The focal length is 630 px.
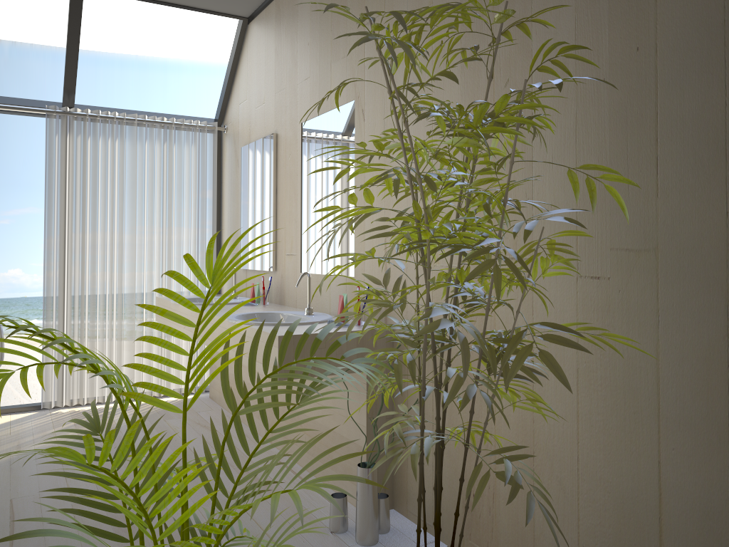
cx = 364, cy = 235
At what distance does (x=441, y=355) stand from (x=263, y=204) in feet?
8.86

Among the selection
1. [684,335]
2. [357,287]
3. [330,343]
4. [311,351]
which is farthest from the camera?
[357,287]

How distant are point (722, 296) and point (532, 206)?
0.66m

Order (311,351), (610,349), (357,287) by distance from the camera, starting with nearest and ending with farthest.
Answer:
(311,351)
(610,349)
(357,287)

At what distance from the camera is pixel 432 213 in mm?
1465

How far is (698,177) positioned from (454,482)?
1.41 metres

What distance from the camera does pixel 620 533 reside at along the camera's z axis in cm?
170

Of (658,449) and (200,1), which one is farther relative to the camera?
(200,1)

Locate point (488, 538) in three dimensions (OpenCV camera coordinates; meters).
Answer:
(0.43, 1.04, 2.17)

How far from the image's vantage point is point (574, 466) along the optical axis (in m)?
1.84

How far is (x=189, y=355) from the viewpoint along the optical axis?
1.09 metres

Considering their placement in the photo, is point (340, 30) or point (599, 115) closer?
point (599, 115)

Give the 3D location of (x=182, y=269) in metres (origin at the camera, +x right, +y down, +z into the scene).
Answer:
(-1.36, 0.25, 4.72)

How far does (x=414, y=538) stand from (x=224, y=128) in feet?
11.3

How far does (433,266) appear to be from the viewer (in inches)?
97.4

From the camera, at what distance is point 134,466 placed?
1008 mm

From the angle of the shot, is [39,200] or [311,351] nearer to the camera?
[311,351]

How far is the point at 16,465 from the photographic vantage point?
3242 millimetres

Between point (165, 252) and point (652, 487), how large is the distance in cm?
386

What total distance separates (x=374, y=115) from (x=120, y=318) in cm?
268

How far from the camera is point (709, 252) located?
150 cm

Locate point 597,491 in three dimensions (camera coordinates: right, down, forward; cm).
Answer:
(66, 72, 177)

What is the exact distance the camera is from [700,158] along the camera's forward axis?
1518 millimetres
